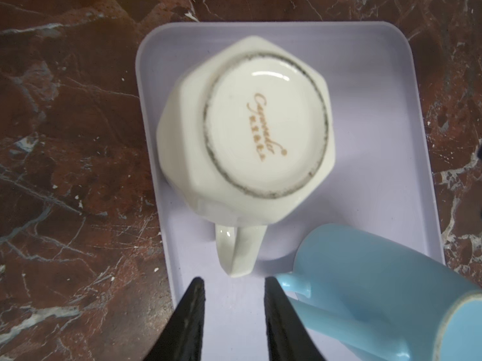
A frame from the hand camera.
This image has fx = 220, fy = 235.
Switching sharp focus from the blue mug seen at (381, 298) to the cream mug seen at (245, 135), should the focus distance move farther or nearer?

Nearer.

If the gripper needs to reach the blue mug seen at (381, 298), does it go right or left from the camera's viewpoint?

Right.

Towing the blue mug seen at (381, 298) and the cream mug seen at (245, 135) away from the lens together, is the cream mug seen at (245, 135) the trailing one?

Yes.

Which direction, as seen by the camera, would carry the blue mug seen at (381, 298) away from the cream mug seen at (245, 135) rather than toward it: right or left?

Right.

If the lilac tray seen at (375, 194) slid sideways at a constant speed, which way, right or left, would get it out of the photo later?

Left.

